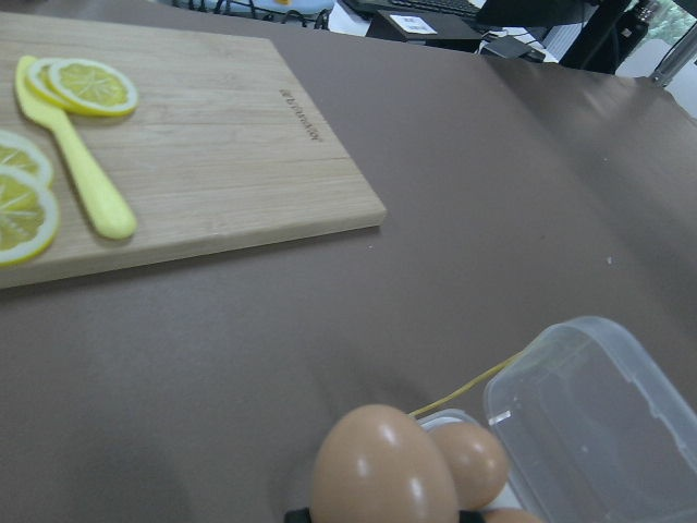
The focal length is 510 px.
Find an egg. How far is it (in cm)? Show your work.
Position in the image: (381, 471)
Edges: (315, 464), (445, 464)
Apparent span = 445 − 315 = 130 px
Real span ≈ 3.9 cm
Distance from the camera = focal length × real span ÷ apparent span = 510 × 3.9 ÷ 130 = 15.3 cm
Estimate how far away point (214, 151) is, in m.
0.371
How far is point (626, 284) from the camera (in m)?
0.517
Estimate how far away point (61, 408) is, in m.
0.239
